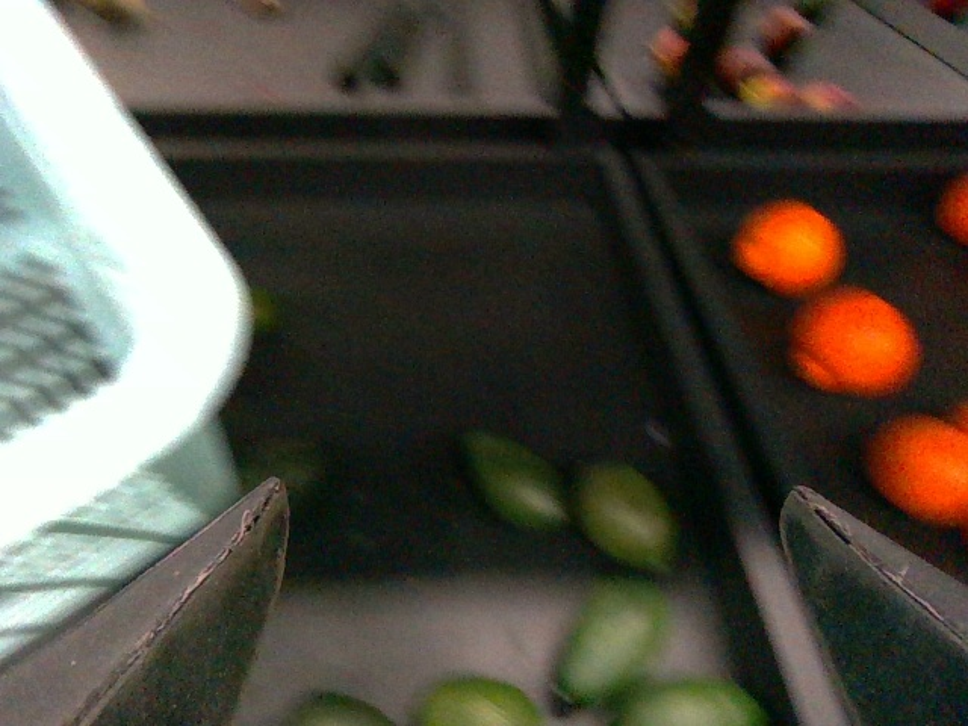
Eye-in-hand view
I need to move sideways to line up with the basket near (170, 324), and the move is 9.2 cm left.
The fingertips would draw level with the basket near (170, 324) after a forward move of 6.9 cm.
